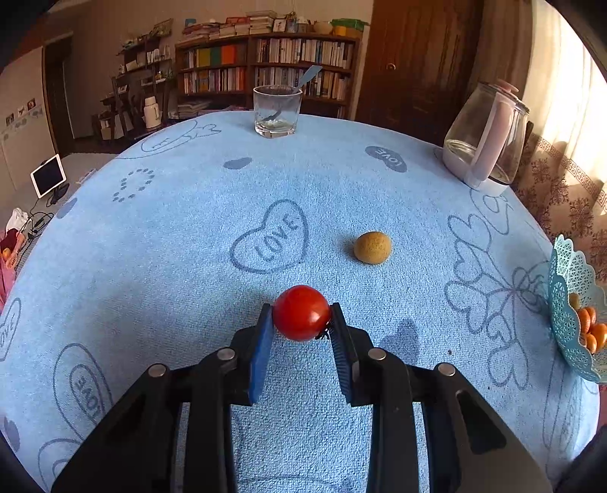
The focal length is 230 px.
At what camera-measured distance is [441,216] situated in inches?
8.91

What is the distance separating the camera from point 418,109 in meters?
1.450

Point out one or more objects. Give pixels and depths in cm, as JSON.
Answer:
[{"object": "brown fruit", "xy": [373, 247], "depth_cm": 16.5}, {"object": "table", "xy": [152, 235], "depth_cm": 17.1}, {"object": "tomato", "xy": [301, 313], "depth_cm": 10.6}]

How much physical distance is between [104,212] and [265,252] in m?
0.187

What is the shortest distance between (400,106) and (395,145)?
161.0 cm

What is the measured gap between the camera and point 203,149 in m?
0.278

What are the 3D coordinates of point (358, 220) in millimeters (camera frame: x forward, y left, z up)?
(208, -52, 27)

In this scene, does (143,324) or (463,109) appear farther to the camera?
(463,109)

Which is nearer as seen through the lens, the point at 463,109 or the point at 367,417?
the point at 367,417

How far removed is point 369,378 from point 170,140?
39.1 cm

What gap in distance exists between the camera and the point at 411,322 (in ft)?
0.476

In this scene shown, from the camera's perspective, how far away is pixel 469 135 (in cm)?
31.0

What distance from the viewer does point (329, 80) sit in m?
1.381

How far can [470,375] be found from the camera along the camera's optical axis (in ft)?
0.377

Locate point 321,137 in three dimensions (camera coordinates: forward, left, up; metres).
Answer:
(0.337, -0.032, 0.177)

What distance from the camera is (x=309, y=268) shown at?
170 millimetres

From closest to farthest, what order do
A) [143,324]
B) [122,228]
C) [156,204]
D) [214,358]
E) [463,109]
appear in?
[214,358], [143,324], [122,228], [156,204], [463,109]

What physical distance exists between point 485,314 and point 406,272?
0.086 meters
